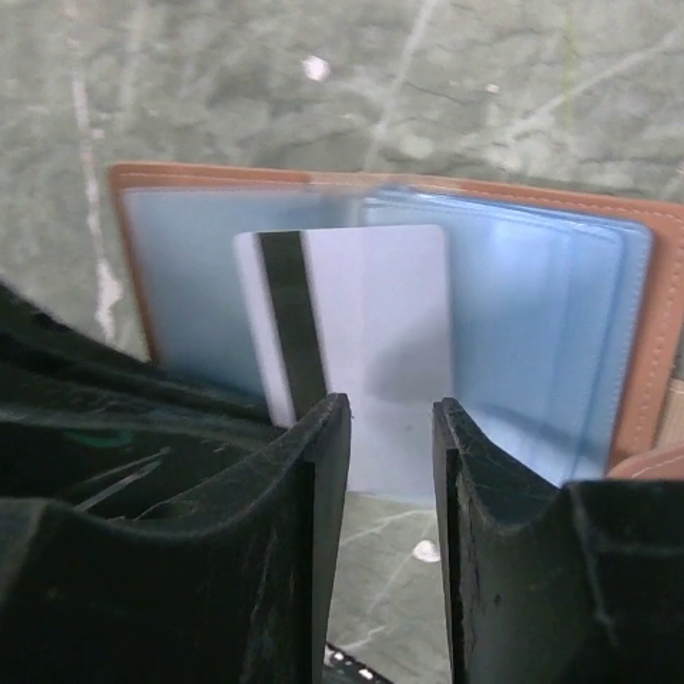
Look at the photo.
Query: As a shutter curtain closes across the frame starting from the left, which is hidden last, the white credit card at (372, 314) or the pale blue plastic sleeves at (559, 314)?
[A] the white credit card
[B] the pale blue plastic sleeves
Result: B
Query: After a 180-degree roll of the camera about its lens axis, is the pale blue plastic sleeves at (559, 314) pictured to the right or left of the white credit card at (372, 314)?
[A] right
[B] left
Result: B
